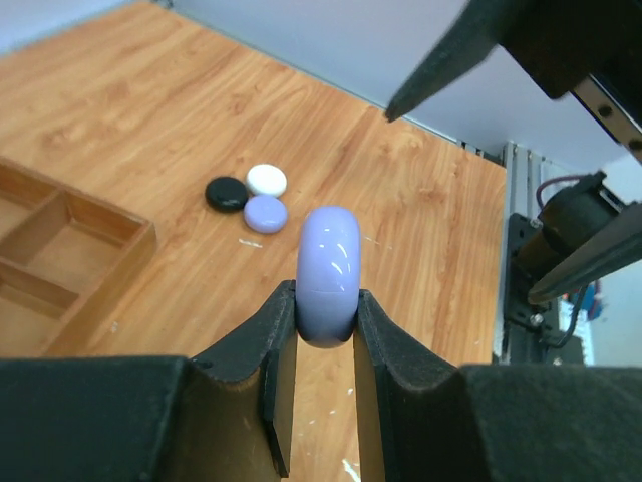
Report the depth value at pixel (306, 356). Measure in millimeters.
About 372 millimeters.
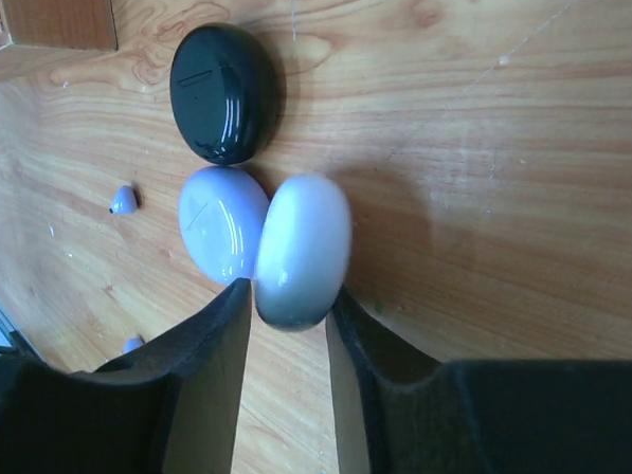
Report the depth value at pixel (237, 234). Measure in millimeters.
About 149 millimeters.
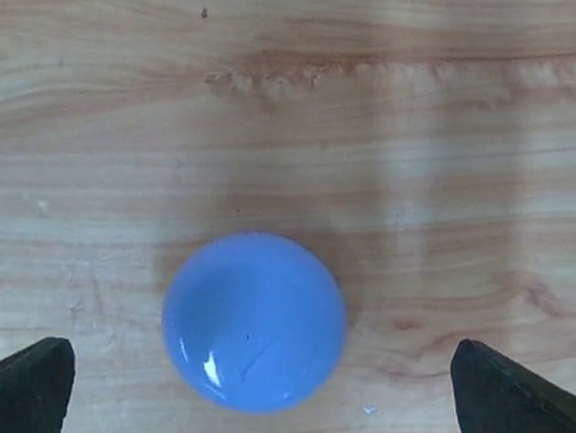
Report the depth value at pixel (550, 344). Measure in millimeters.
About 178 millimeters.
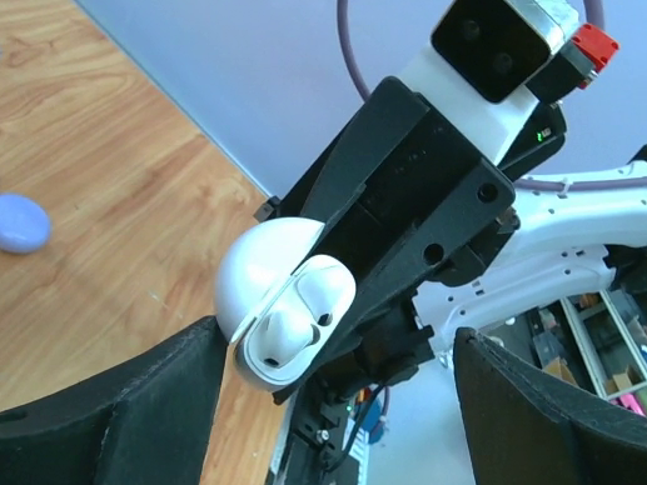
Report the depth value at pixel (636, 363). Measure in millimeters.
About 3678 millimeters.
